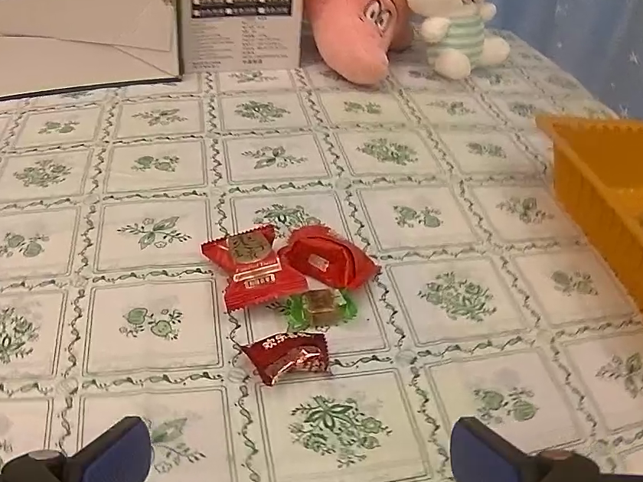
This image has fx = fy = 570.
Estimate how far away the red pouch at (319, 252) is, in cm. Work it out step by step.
True size ≈ 5.7 cm
Endpoints: (290, 235), (365, 281)
Apparent size = √((365 - 290)² + (281 - 235)²) = 88 px
Depth = focal length · true size / apparent size = 570 · 5.7 / 88 = 36.9 cm
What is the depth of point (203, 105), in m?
0.541
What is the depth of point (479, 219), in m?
0.439
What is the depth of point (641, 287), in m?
0.365
